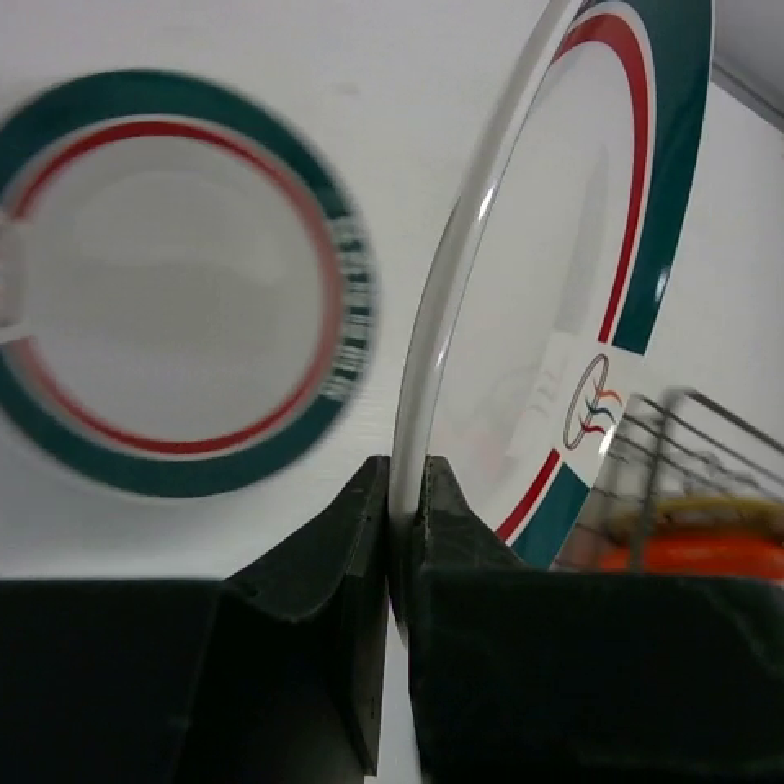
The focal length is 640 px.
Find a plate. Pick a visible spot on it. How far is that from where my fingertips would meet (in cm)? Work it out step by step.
Where the fingertips would meet: pixel (400, 471), depth ~ 14.9 cm
Plate: pixel (151, 298), depth ~ 29.6 cm
Forward = object depth - fingertip depth = 29.6 - 14.9 = 14.7 cm
Right of the fingertips ~ -12.2 cm
Down from the fingertips ~ -6.4 cm
Straight-line distance = sqrt(forward**2 + right**2 + down**2) = sqrt(14.7**2 + (-12.2)**2 + (-6.4)**2) = 20.1 cm
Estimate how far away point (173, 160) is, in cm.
30.2
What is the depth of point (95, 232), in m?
0.283
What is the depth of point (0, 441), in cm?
26.6
